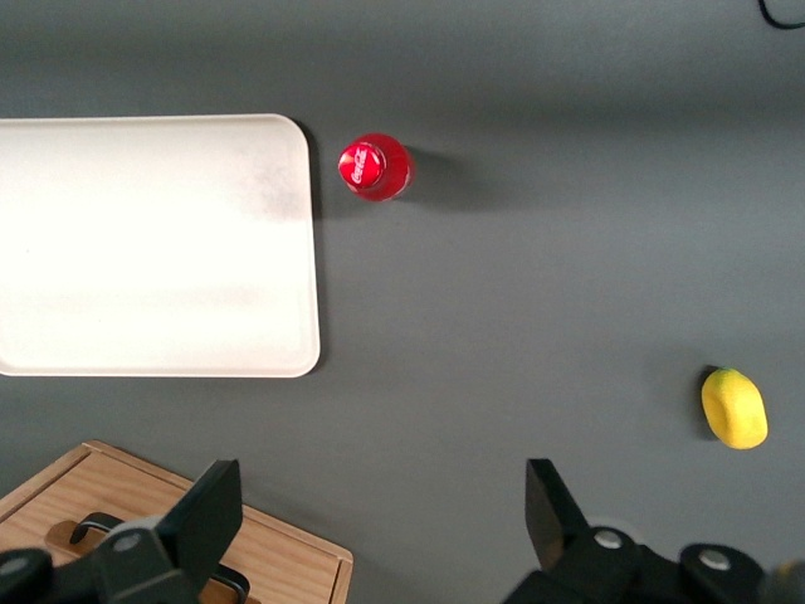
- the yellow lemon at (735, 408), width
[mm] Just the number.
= 59
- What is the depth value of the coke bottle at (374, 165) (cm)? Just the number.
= 29.8
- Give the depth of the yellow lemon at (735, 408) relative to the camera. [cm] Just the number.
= 46.3
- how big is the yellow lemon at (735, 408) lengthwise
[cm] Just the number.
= 8.3
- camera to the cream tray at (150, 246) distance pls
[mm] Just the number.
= 489
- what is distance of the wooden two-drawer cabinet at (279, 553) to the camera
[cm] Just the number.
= 51.7
